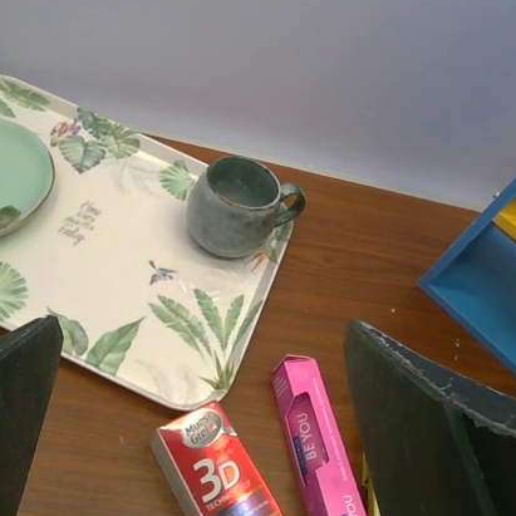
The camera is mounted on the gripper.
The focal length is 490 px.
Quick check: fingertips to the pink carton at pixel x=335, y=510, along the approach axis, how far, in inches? 0.7
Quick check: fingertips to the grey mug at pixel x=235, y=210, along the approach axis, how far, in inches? 10.5
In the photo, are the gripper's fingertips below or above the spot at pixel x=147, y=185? below
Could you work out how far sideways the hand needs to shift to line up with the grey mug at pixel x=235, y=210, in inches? right by 0.7
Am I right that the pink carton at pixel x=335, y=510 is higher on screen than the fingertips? no
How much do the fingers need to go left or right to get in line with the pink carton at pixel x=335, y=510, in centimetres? right by 9.1
